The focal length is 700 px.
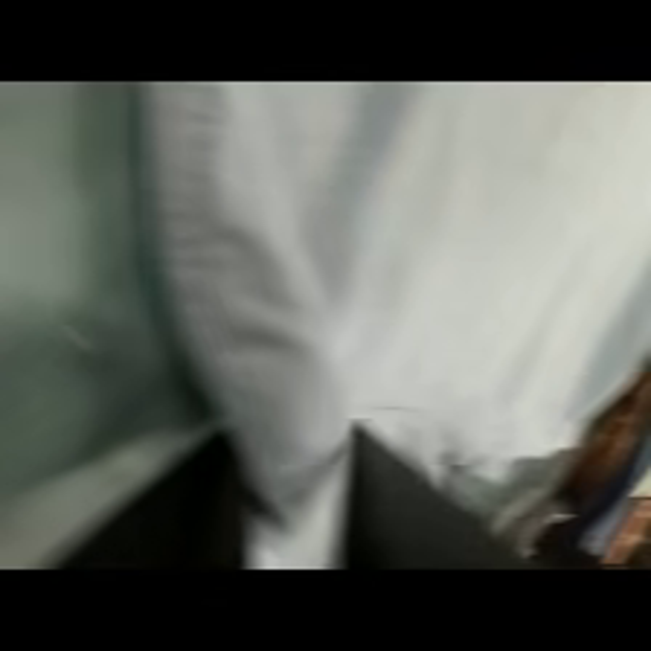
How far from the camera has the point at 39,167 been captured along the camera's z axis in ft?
0.350

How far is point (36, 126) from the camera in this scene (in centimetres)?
10.3

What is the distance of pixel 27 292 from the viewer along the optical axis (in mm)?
115

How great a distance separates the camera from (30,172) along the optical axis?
0.106 m

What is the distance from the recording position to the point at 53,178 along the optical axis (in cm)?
10.9
